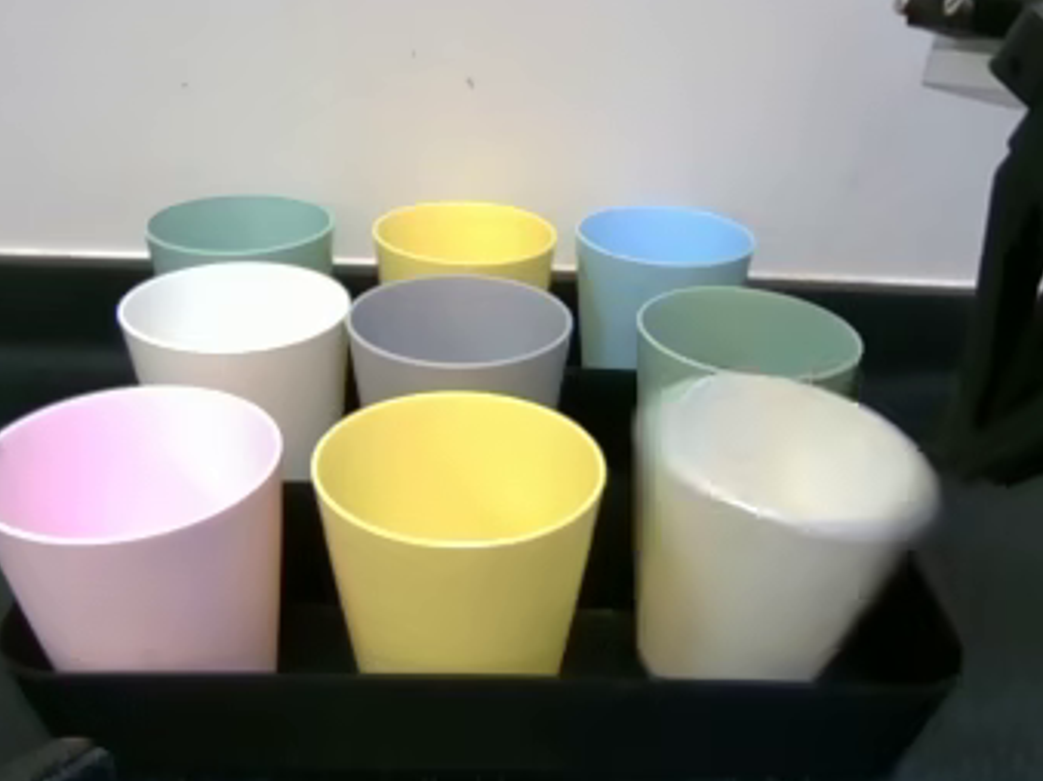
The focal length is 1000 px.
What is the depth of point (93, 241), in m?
0.464
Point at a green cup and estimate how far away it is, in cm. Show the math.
Pixel: (749, 348)
Edge pixels: (638, 348), (860, 338)
Size in the image = √((860 - 638)² + (348 - 338)²) = 222 px
Actual size ≈ 7.8 cm
Distance from the camera = focal length × actual size / size in the image = 1000 × 7.8 / 222 = 35.1 cm
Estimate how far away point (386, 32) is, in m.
0.418
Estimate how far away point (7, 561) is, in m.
0.240
